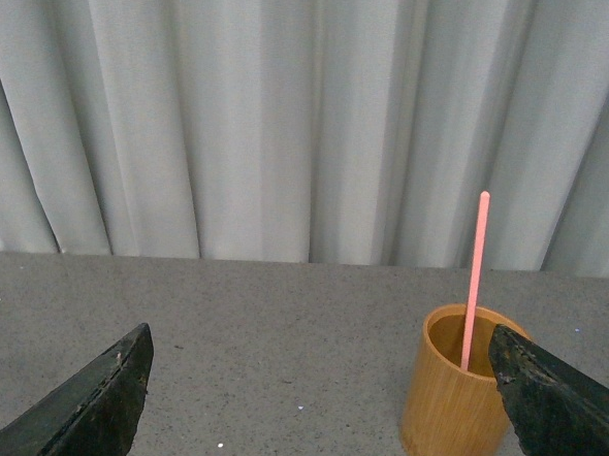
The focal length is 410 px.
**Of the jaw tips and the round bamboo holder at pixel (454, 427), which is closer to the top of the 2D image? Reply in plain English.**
The jaw tips are closer to the top edge than the round bamboo holder at pixel (454, 427).

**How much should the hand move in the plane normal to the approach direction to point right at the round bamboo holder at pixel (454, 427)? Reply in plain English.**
It's 5.0 inches to the right and 8.2 inches down.

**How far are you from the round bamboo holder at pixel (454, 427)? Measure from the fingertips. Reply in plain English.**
It measures 10.8 inches.

